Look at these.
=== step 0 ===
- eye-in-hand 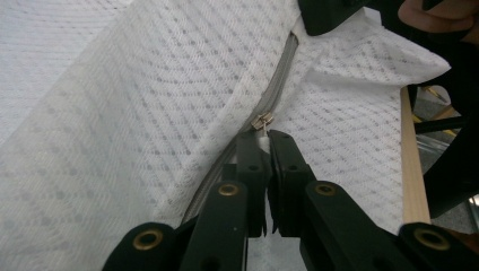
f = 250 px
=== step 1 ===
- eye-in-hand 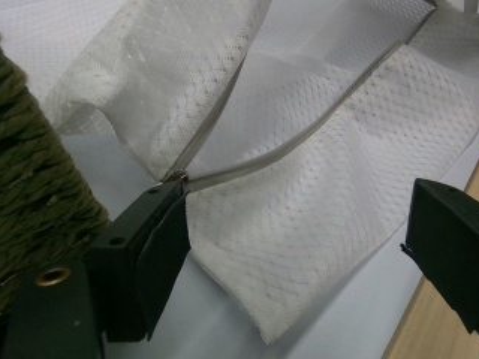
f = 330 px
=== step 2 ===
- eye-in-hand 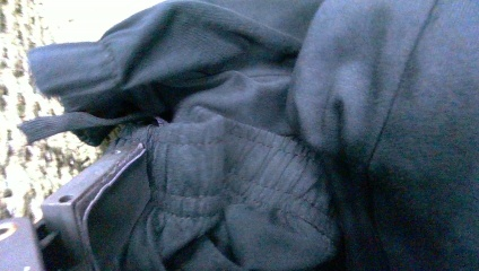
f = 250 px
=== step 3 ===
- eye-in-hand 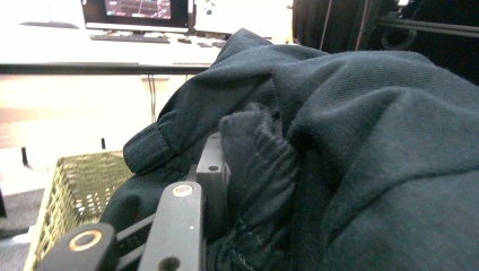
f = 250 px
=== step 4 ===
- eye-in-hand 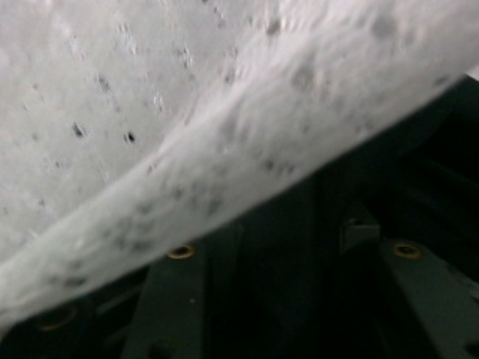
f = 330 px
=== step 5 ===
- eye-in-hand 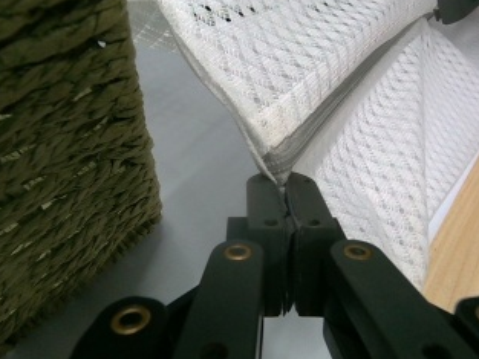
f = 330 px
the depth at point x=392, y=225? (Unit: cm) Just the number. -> 15.3
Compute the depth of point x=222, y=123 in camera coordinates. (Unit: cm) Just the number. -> 17.6
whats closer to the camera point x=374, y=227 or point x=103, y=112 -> point x=103, y=112
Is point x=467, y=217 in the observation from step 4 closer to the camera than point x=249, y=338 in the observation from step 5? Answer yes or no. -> No.
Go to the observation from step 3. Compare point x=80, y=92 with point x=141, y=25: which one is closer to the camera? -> point x=80, y=92
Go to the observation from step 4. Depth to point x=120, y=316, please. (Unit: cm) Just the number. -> 7.4
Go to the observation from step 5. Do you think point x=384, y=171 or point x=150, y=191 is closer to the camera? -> point x=150, y=191
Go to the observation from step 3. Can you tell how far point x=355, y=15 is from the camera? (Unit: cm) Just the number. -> 142.6
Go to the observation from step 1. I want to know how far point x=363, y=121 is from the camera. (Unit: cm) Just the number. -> 22.2
